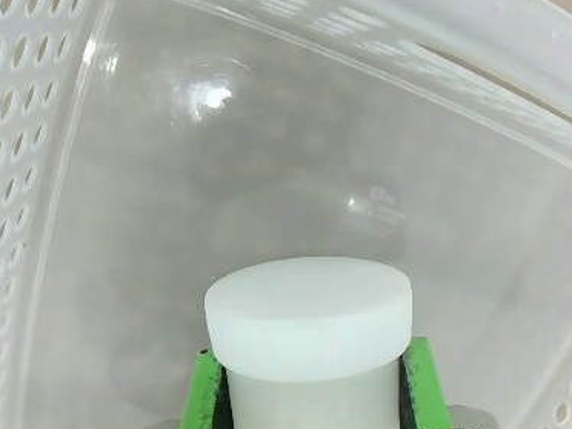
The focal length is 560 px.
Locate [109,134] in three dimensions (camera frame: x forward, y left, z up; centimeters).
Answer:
(15.0, 4.9, 2.3)

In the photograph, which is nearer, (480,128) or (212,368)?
(212,368)

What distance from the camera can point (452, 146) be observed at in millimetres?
158

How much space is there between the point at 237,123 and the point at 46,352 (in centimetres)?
10.1

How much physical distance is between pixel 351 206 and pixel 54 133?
87 mm

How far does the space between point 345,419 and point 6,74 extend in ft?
0.354

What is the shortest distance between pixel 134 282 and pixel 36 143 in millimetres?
53

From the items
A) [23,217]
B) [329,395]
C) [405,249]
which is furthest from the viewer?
[405,249]

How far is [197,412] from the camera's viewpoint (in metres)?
0.116

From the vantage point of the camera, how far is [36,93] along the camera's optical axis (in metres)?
0.123

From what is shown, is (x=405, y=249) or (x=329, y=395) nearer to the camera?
(x=329, y=395)

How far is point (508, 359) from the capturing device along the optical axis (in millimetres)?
186

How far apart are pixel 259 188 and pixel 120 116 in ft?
0.145

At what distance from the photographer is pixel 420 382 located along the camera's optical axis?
124 mm

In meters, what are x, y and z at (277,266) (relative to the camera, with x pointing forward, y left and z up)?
(0.145, 0.002, -0.014)

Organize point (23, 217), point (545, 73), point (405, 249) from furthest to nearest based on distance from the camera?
point (405, 249) > point (23, 217) > point (545, 73)

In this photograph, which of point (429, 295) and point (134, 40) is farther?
point (429, 295)

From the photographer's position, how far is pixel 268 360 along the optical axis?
0.402 feet

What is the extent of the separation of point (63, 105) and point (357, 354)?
10.1 centimetres

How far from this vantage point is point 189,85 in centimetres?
14.7

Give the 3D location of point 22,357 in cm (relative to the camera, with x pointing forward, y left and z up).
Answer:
(17.3, 9.1, -4.8)

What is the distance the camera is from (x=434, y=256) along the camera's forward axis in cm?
17.0

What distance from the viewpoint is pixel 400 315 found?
0.424 ft
